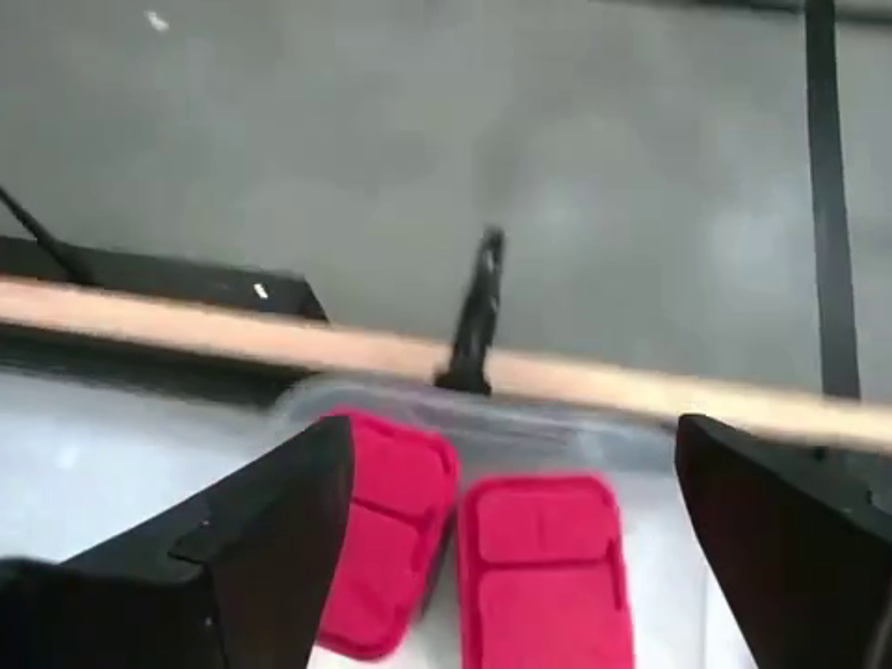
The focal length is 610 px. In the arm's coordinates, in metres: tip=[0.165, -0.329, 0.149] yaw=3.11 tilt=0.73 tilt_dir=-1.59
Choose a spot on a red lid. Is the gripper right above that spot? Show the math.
Red lid: at (541, 577)
Going straight down, the gripper lands at: (503, 490)
Offset right in the image: about 0.011 m
Offset up in the image: about -0.024 m
Image right, in the arm's axes = (cos(yaw), sin(yaw)) = (cos(3.11), sin(3.11)) = (-1.000, 0.032)
Image up, in the arm's axes = (-sin(yaw), cos(yaw)) = (-0.032, -1.000)
Move = offset right * image right + offset up * image up = 0.011 * (-1.000, 0.032) + (-0.024) * (-0.032, -1.000) = (-0.010, 0.024) m
Target = tip + move = (0.165, -0.329) + (-0.010, 0.024) = (0.155, -0.305) m
Length of the move = sqrt((-0.010)^2 + 0.024^2) = 0.026 m
Lined up (within 0.02 m)? 0.026 >= 0.02, so no
